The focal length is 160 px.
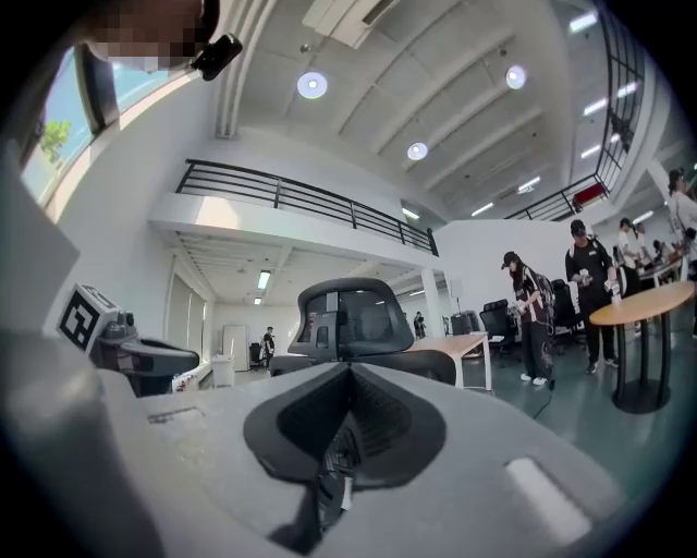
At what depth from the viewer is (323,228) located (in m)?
2.42

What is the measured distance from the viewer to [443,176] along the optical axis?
203.50 inches

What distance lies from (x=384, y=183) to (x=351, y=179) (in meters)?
1.16

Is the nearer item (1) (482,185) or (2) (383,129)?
(2) (383,129)

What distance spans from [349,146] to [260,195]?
3.12 meters

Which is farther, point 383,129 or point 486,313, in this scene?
point 383,129

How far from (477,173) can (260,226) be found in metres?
7.62

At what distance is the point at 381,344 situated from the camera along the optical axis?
339mm

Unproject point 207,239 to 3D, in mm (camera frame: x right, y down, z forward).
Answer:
(-2241, -614, 2043)

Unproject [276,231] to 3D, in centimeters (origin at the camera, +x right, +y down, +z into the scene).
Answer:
(-97.2, -60.9, 197.7)

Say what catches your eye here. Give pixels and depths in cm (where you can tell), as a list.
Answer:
- desk (463, 348)
- chair (349, 322): 37.4 cm

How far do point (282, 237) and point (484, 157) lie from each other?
722.4cm

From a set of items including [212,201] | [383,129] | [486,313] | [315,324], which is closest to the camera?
[315,324]

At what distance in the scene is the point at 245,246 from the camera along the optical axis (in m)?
2.45

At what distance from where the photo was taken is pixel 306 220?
89.68 inches

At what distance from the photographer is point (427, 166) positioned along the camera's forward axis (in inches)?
193.11

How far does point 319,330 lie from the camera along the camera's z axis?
33.4 centimetres

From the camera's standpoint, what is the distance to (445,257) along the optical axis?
4.29 meters
